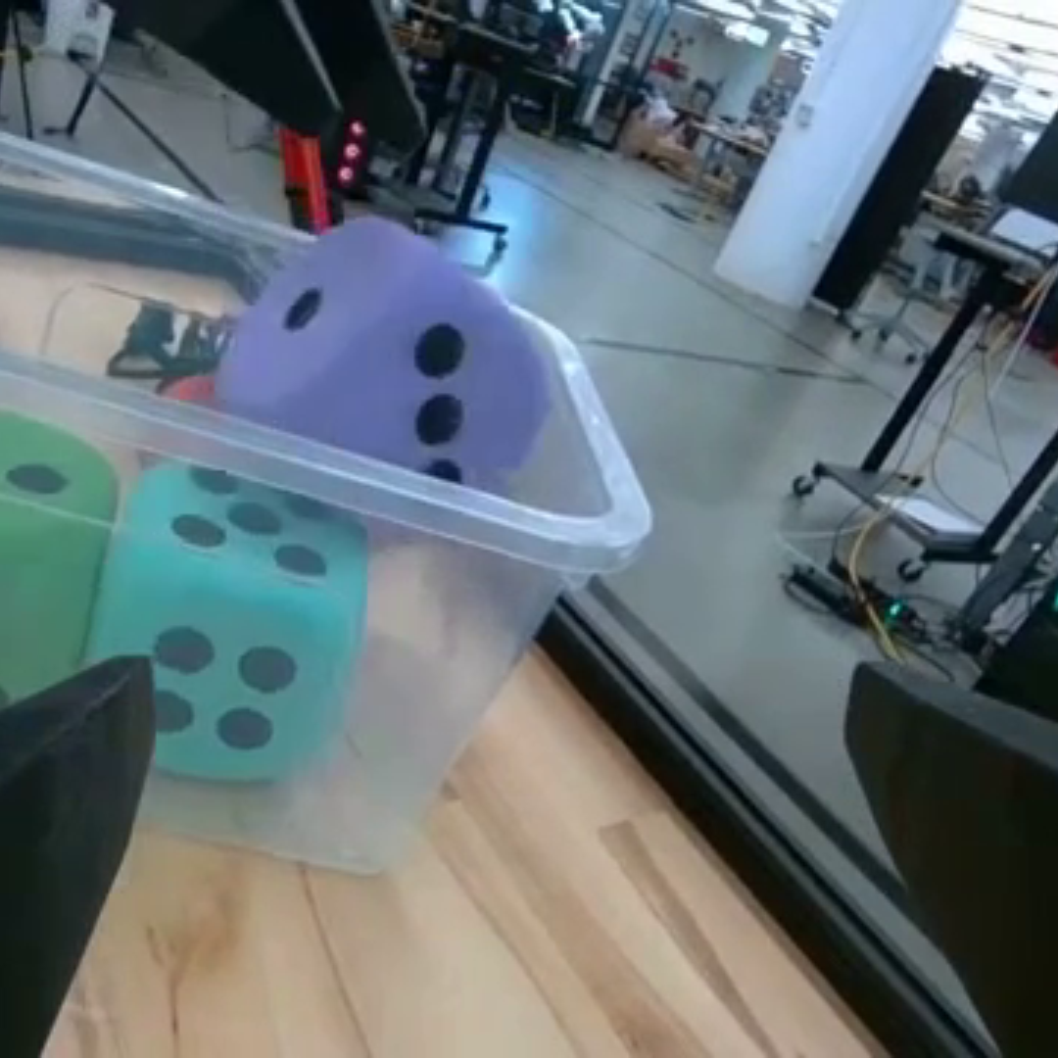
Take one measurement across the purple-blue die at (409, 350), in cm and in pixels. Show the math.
Real size ≈ 9.9 cm
Edge pixels: (257, 300), (547, 396)
Size in pixels = √((547 - 257)² + (396 - 300)²) = 305 px
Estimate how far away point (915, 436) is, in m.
3.778
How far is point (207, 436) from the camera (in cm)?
20.6
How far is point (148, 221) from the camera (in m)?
0.354
